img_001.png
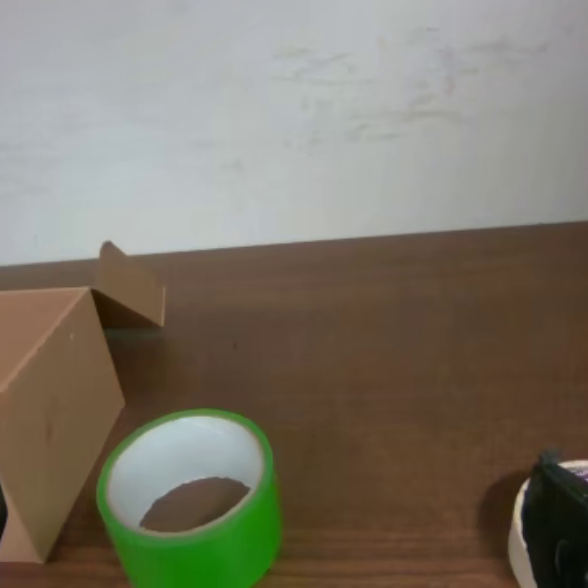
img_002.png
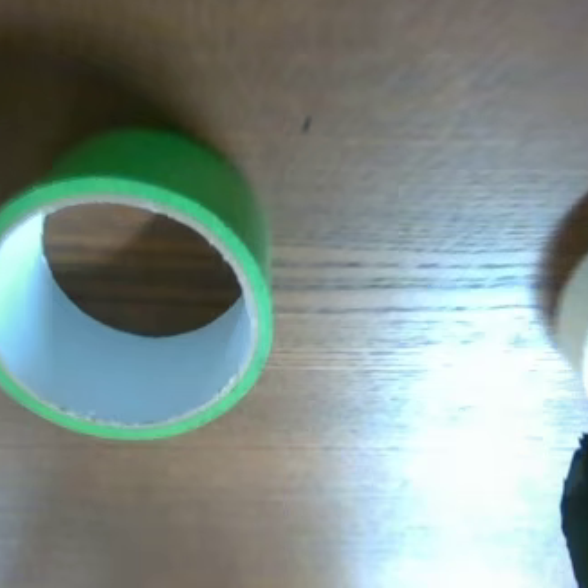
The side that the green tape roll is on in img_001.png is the left.
